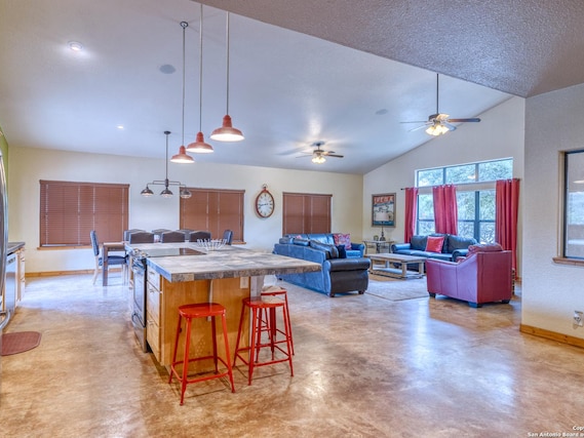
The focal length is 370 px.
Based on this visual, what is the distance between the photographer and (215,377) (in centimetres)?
274

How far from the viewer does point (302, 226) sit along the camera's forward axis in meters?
10.4

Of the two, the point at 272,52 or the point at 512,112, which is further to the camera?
the point at 512,112

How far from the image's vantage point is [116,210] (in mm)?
8053

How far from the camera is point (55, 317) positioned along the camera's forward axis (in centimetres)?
459

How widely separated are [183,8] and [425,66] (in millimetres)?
2464

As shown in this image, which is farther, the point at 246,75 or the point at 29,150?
the point at 29,150

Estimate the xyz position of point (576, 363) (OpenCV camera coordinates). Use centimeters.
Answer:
(252, 128, 330)

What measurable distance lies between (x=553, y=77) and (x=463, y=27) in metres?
1.67

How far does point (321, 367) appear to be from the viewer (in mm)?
3150

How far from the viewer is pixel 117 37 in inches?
163

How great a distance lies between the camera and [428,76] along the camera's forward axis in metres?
5.89

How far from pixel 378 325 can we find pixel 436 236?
500cm

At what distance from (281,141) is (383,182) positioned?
13.2 ft

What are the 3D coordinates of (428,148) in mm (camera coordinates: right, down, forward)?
(3409, -1769, 9248)

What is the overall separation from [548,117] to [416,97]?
2898 mm

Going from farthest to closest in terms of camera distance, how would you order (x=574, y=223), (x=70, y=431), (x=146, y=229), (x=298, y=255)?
1. (x=146, y=229)
2. (x=298, y=255)
3. (x=574, y=223)
4. (x=70, y=431)

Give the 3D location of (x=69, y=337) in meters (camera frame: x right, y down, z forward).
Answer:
(-2.35, 1.26, 3.85)

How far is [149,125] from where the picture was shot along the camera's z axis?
6620 millimetres

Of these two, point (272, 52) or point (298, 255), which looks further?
point (298, 255)

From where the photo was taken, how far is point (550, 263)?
3971mm

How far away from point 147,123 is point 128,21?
280cm

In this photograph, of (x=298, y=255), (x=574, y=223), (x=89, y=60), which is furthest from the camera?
(x=298, y=255)
